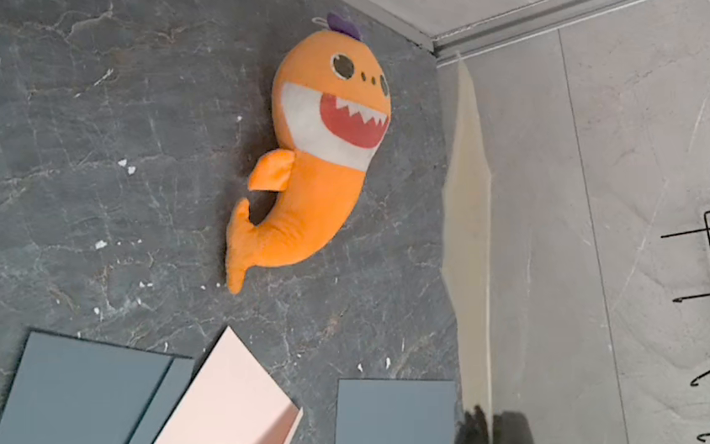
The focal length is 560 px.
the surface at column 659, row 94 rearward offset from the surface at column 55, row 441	0.312 metres.
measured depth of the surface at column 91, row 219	0.416 metres.
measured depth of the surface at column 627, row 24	0.727 metres.
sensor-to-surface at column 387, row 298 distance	0.657 metres.
